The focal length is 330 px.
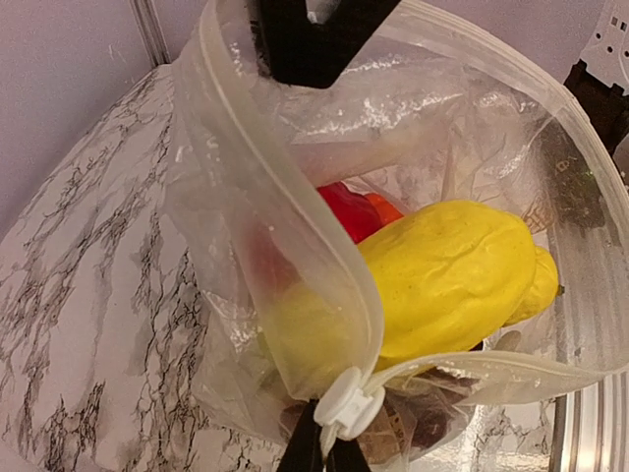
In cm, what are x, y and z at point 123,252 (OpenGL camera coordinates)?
(-21.3, -1.0, -31.6)

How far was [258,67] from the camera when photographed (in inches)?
2.93

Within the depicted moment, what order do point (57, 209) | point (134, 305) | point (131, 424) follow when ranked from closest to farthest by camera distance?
point (131, 424) → point (134, 305) → point (57, 209)

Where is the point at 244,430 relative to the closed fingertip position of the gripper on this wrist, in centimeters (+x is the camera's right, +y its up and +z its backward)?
(-5.8, -8.7, -12.4)

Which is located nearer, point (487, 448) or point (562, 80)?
point (487, 448)

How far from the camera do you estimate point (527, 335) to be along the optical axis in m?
0.240

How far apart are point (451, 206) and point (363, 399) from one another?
75 millimetres

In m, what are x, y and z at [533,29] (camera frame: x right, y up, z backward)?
(0.346, 0.346, -0.387)

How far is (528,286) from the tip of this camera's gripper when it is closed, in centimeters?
8.7

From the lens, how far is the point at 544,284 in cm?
12.7

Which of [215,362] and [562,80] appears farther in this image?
[562,80]

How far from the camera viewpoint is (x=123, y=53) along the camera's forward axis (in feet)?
1.682

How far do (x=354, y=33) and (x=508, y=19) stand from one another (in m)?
0.538

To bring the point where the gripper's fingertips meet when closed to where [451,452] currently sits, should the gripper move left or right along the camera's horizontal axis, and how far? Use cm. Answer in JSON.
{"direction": "right", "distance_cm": 9.5}

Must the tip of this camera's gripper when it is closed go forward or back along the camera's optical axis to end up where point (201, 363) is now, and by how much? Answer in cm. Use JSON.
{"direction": "forward", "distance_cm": 15.5}

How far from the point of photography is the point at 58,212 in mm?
359

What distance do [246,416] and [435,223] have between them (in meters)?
0.200

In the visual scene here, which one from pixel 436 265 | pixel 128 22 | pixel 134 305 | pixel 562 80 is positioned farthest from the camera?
pixel 128 22

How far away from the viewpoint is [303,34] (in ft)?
0.205

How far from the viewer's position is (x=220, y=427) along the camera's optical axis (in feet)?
0.718

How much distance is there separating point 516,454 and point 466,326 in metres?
0.193

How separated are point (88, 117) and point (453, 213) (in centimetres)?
64.7

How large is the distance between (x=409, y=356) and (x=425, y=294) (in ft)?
0.070

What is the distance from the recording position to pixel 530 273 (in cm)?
10.8

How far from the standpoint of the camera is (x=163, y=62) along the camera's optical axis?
0.610m

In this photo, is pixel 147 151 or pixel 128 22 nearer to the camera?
pixel 147 151

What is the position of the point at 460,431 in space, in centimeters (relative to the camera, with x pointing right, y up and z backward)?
(10.0, -13.5, -19.8)
